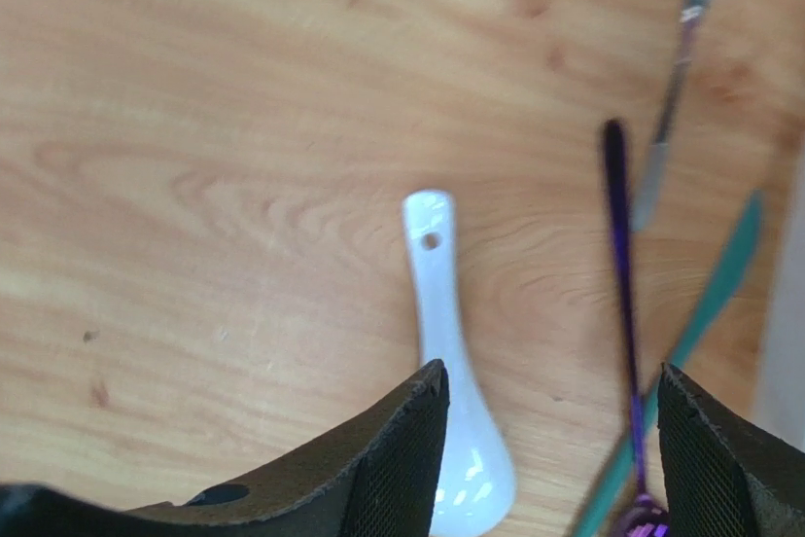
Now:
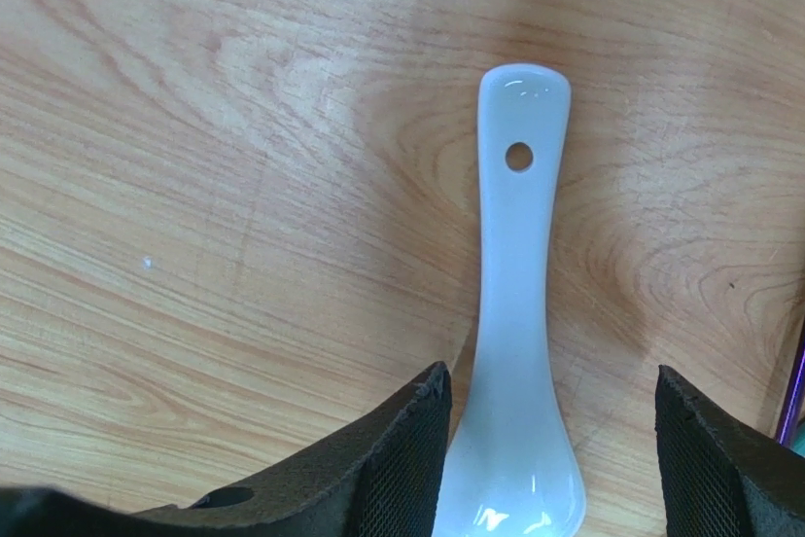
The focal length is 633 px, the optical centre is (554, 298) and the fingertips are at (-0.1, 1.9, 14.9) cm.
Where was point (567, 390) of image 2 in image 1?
[487, 389]
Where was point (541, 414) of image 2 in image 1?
[473, 409]
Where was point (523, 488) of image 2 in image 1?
[464, 469]
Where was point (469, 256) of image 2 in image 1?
[410, 306]
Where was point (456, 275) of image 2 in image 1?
[404, 320]
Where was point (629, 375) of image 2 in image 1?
[524, 372]
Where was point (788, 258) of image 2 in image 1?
[601, 281]
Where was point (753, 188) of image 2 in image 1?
[568, 241]
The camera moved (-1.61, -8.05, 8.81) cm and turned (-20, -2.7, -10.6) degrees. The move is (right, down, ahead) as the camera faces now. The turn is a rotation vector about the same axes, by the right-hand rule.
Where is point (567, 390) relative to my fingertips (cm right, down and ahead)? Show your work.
In image 1: (487, 389)
Lens distortion: small
Without the rotation = (487, 389) rotated by (20, 2.7, 10.6) degrees = (521, 155)
Parallax in y = 155 − 390 = -235 px
Pixels from centre = 155 − 298 = -143 px
Depth = (focal length × move down − pixels from centre × move ahead) / parallax = (633 × (-8.05) − (-143) × 8.81) / (-235) = (-5095.65 − (-1259.83)) / (-235) = -3835.82 / (-235) = 16.3 cm
Right of the camera = (x − centre x) × depth / focal length = (567 − 554) × 16.3 / 633 = 0.3 cm
Down from the camera = (y − centre y) × depth / focal length = (390 − 298) × 16.3 / 633 = 2.4 cm
Offset = (right, down, depth) − fingertips = (0.3, 2.4, 16.3) − (-0.1, 1.9, 14.9) = (0.4, 0.5, 1.4) cm
Between the fingers? maybe
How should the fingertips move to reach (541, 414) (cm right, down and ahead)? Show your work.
In image 1: (473, 409)
Lens distortion: small
Without the rotation = (473, 409) rotated by (20, 2.7, 10.6) degrees = (505, 173)
Parallax in y = 173 − 414 = -241 px
Pixels from centre = 173 − 298 = -125 px
Depth = (focal length × move down − pixels from centre × move ahead) / parallax = (633 × (-8.05) − (-125) × 8.81) / (-241) = (-5095.65 − (-1101.25)) / (-241) = -3994.4 / (-241) = 16.6 cm
Right of the camera = (x − centre x) × depth / focal length = (541 − 554) × 16.6 / 633 = -0.3 cm
Down from the camera = (y − centre y) × depth / focal length = (414 − 298) × 16.6 / 633 = 3.0 cm
Offset = (right, down, depth) − fingertips = (-0.3, 3.0, 16.6) − (-0.1, 1.9, 14.9) = (-0.2, 1.1, 1.7) cm
Between the fingers? no
